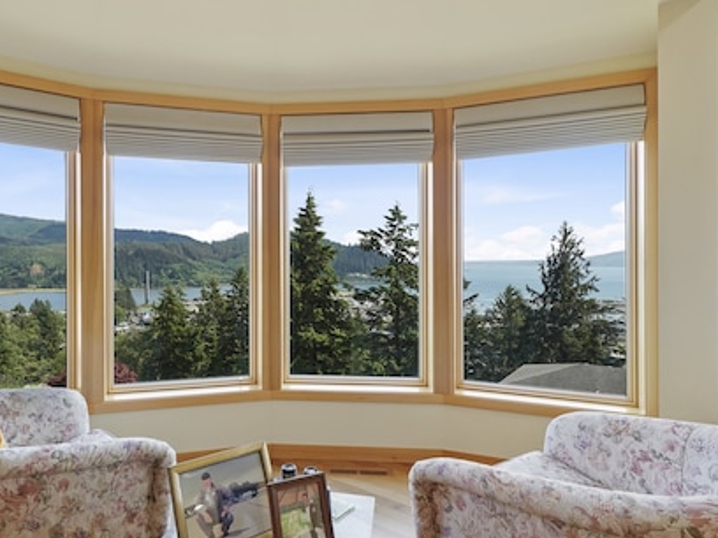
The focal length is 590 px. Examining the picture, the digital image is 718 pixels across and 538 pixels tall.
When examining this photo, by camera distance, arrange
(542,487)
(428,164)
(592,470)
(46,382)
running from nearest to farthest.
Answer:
(542,487) < (592,470) < (46,382) < (428,164)

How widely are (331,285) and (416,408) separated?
94 centimetres

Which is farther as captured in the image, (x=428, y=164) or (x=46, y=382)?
(x=428, y=164)

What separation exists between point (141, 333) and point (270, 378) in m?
0.88

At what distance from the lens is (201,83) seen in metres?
3.56

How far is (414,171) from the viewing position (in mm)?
3912

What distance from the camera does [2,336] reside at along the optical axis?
3131mm

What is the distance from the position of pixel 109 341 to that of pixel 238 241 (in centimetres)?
103

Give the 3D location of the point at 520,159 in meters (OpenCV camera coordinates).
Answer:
(0.96, -0.67, 3.79)

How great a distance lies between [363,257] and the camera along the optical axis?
393 cm

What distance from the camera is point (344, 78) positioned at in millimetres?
3622

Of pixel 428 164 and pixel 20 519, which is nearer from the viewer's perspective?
pixel 20 519

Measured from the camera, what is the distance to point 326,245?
12.9 ft

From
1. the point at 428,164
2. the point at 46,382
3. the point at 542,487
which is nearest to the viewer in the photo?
the point at 542,487

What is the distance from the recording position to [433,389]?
12.7ft

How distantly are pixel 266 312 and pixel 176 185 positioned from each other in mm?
1012

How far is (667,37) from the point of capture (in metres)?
2.64

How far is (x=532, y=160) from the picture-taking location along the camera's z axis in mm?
3761

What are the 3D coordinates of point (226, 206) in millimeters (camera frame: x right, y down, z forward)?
(-880, -412, 3814)

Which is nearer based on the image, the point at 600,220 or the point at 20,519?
the point at 20,519

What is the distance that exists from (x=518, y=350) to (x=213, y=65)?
249 cm

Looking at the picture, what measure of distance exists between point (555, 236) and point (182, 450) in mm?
2609

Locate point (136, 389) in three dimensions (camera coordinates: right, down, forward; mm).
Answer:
(-1388, 752, 3544)
